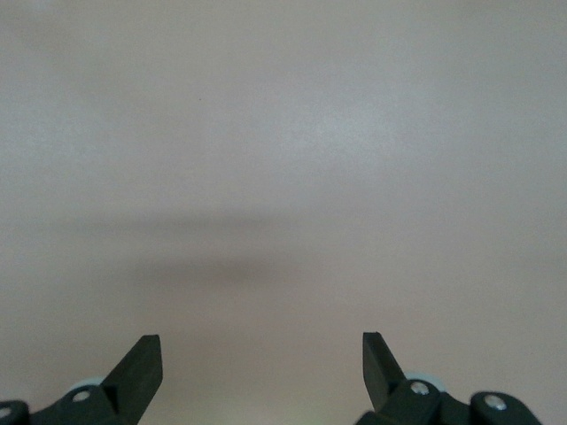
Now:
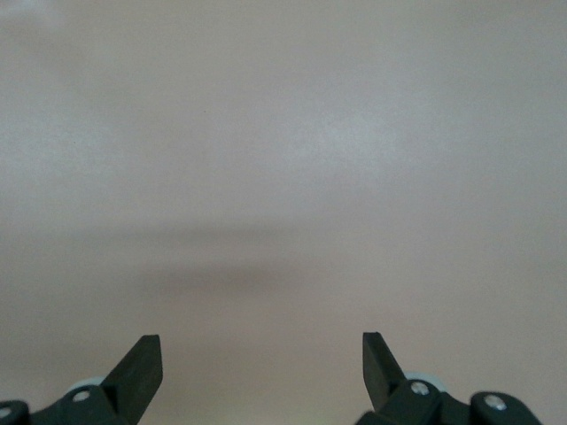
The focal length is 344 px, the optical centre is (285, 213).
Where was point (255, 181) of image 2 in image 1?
[252, 171]
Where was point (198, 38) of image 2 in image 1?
[194, 23]
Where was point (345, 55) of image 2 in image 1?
[346, 43]
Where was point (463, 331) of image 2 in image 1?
[459, 325]
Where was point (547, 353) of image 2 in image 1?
[541, 346]
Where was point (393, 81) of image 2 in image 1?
[394, 72]
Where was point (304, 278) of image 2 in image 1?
[300, 271]
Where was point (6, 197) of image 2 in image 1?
out of view
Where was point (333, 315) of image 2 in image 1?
[329, 309]
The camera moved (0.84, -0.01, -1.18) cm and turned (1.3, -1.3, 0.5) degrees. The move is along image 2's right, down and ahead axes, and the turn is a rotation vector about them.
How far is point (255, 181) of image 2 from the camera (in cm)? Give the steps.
In image 1: (252, 171)
Lens distortion: small
With the camera's turn undone = (252, 171) rotated by (-1.3, 1.3, -0.5) degrees = (260, 179)
Parallax in x = 260 − 255 = 5 px, too small to triangulate
Depth ≈ 62.2 cm
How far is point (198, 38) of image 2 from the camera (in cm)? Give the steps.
In image 1: (194, 23)
Lens distortion: small
With the camera's turn undone = (194, 23) rotated by (-1.3, 1.3, -0.5) degrees = (202, 35)
Parallax in x = 202 − 198 = 4 px, too small to triangulate
Depth ≈ 59.8 cm
